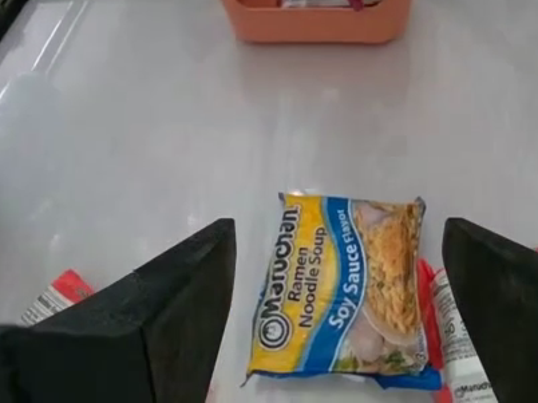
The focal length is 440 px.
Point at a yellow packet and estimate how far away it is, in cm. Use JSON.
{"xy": [340, 280], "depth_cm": 27.4}
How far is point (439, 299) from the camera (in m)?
0.26
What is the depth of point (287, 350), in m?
0.26
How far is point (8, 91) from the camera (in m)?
0.46
